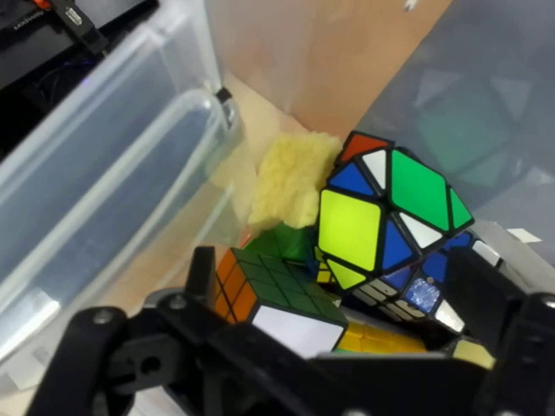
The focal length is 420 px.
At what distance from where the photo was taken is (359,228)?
20.8 cm

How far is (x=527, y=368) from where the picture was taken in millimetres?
86

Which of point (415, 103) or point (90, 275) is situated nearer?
point (90, 275)

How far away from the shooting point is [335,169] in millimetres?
218

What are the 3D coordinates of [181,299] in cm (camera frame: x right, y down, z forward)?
(-2.6, 2.5, 11.4)

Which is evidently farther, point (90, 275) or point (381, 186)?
point (381, 186)

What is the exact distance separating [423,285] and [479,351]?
0.043 meters

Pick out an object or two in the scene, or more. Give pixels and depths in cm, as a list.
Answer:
- green-and-white cube (281, 289): 21.5 cm
- faceted puzzle (383, 214): 19.6 cm

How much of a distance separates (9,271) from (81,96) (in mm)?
52

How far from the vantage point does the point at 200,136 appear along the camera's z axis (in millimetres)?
121

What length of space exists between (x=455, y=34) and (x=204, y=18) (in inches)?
4.93

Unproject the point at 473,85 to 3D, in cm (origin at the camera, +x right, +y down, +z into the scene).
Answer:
(8.7, -5.5, 19.6)

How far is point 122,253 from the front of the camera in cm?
12.8

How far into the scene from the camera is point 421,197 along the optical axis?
208mm

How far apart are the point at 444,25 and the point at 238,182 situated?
0.365ft

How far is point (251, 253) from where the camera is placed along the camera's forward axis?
250 millimetres

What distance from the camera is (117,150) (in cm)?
11.4

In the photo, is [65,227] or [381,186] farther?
[381,186]
